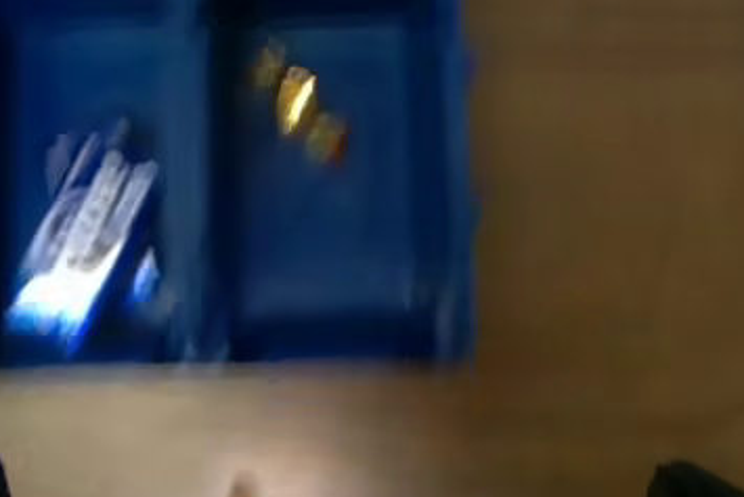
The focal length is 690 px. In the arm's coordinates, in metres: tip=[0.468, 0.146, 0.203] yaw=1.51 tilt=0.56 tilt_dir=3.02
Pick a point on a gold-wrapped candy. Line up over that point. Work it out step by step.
Gold-wrapped candy: at (298, 99)
Spot straight below the gripper: (318, 349)
Gap right in the picture ~ -0.012 m
Gap up in the picture ~ 0.111 m
Picture right, in the arm's axes = (cos(yaw), sin(yaw)) = (cos(1.51), sin(1.51)) = (0.061, 0.998)
Picture up, in the arm's axes = (-sin(yaw), cos(yaw)) = (-0.998, 0.061)
Move = gap right * picture right + gap up * picture up = -0.012 * (0.061, 0.998) + 0.111 * (-0.998, 0.061) = (-0.112, -0.005) m
New position = tip + move = (0.468, 0.146) + (-0.112, -0.005) = (0.356, 0.141) m
Length of the move = sqrt((-0.112)**2 + (-0.005)**2) = 0.112 m
Lined up before the move (within 0.02 m)? 0.112 >= 0.02, so no
